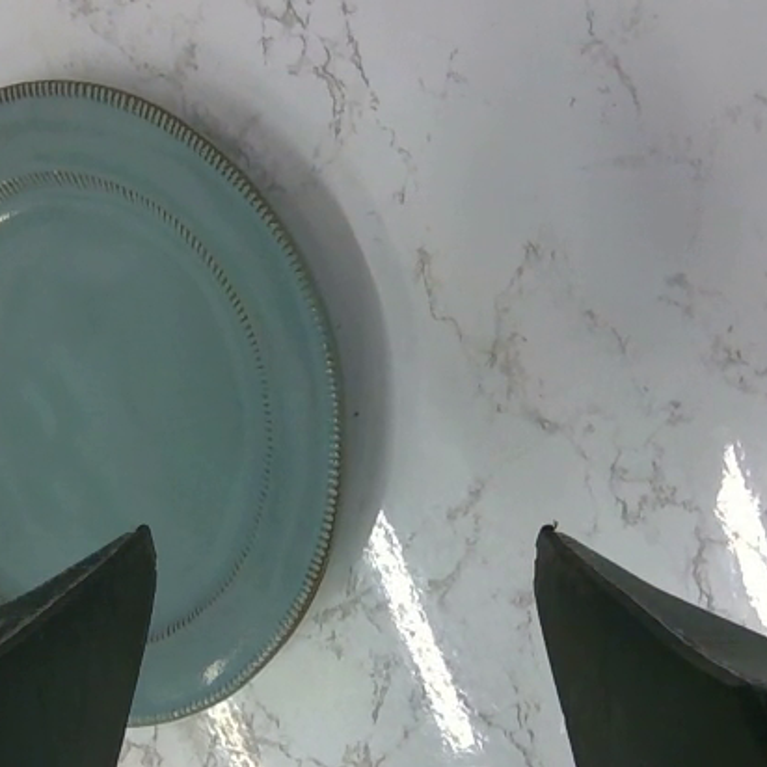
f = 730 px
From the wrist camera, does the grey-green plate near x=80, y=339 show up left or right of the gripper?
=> Hmm, left.
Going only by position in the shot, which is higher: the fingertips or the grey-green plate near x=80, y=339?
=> The grey-green plate near x=80, y=339 is higher in the shot.
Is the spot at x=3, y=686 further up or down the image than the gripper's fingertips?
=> In the image, the spot at x=3, y=686 appears further down.
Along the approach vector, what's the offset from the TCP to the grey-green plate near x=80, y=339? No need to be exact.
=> The grey-green plate near x=80, y=339 is 121 mm ahead.
